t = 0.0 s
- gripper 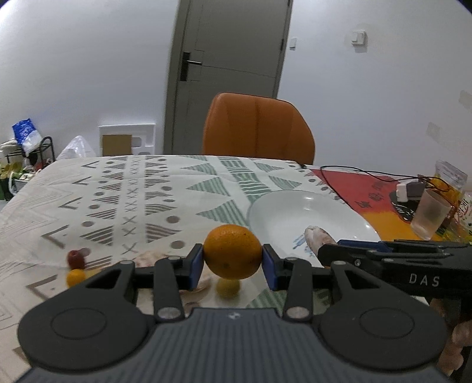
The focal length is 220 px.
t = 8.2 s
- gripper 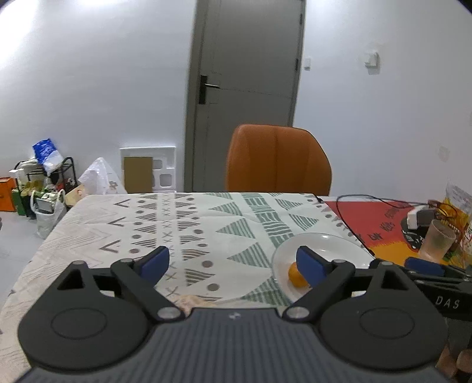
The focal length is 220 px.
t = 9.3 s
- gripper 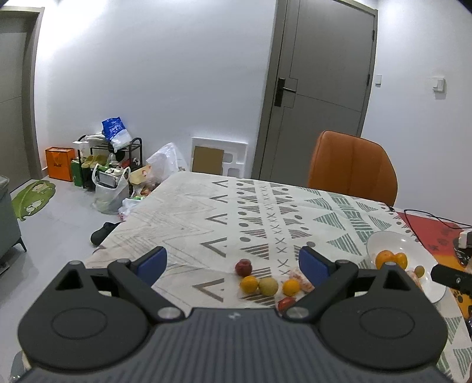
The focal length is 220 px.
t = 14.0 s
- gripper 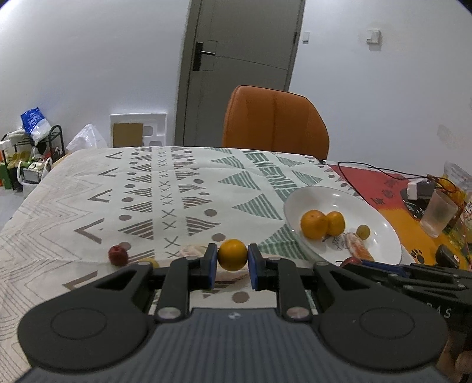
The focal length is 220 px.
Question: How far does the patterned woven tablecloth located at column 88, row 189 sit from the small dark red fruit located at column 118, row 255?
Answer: The patterned woven tablecloth located at column 88, row 189 lies at a distance from the small dark red fruit located at column 118, row 255 of about 18.8 centimeters.

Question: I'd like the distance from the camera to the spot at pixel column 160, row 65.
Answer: The camera sees the spot at pixel column 160, row 65 at a depth of 134.3 centimeters.

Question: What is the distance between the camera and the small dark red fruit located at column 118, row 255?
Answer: The range from the camera to the small dark red fruit located at column 118, row 255 is 21.7 centimeters.

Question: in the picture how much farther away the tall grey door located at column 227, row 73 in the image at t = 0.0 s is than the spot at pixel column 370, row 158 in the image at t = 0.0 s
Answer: The offset in depth of the tall grey door located at column 227, row 73 in the image at t = 0.0 s relative to the spot at pixel column 370, row 158 in the image at t = 0.0 s is 61.5 centimeters.

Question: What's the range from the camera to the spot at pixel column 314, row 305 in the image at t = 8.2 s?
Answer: The picture puts the spot at pixel column 314, row 305 in the image at t = 8.2 s at a depth of 6.2 centimeters.

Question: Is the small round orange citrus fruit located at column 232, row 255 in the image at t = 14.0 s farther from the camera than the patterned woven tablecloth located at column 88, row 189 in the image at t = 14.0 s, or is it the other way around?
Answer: Between the small round orange citrus fruit located at column 232, row 255 in the image at t = 14.0 s and the patterned woven tablecloth located at column 88, row 189 in the image at t = 14.0 s, the greater distance from the camera belongs to the patterned woven tablecloth.

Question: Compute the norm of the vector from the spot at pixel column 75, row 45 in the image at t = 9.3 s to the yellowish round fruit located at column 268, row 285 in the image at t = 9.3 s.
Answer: From the spot at pixel column 75, row 45 in the image at t = 9.3 s to the yellowish round fruit located at column 268, row 285 in the image at t = 9.3 s it is 255.4 centimeters.

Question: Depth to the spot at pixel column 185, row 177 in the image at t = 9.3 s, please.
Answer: The estimated depth of the spot at pixel column 185, row 177 in the image at t = 9.3 s from the camera is 59.4 centimeters.

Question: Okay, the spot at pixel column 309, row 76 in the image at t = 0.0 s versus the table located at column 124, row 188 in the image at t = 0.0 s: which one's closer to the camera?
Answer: Weighing the spot at pixel column 309, row 76 in the image at t = 0.0 s against the table located at column 124, row 188 in the image at t = 0.0 s for camera distance, the nearer is the table located at column 124, row 188 in the image at t = 0.0 s.

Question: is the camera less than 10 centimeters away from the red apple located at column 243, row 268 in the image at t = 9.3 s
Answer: no

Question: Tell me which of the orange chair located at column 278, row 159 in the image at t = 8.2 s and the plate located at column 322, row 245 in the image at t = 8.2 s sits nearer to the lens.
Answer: Of the orange chair located at column 278, row 159 in the image at t = 8.2 s and the plate located at column 322, row 245 in the image at t = 8.2 s, the shallower in depth is the plate.

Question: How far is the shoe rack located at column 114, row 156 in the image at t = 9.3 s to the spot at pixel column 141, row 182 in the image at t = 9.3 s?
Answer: The real-world distance between the shoe rack located at column 114, row 156 in the image at t = 9.3 s and the spot at pixel column 141, row 182 in the image at t = 9.3 s is approximately 38.6 centimeters.

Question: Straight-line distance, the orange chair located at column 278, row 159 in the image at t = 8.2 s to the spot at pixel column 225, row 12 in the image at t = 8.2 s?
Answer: The estimated distance from the spot at pixel column 225, row 12 in the image at t = 8.2 s to the orange chair located at column 278, row 159 in the image at t = 8.2 s is 135.0 centimeters.

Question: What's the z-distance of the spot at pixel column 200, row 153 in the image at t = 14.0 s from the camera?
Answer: The spot at pixel column 200, row 153 in the image at t = 14.0 s sits 51.1 centimeters from the camera.

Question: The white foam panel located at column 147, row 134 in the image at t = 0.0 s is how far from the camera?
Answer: Along the camera's viewing axis, the white foam panel located at column 147, row 134 in the image at t = 0.0 s is 156.3 centimeters out.

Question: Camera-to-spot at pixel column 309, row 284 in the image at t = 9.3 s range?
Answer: The distance from the camera to the spot at pixel column 309, row 284 in the image at t = 9.3 s is 28.3 centimeters.

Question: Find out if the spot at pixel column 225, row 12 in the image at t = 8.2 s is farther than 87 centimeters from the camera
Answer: yes

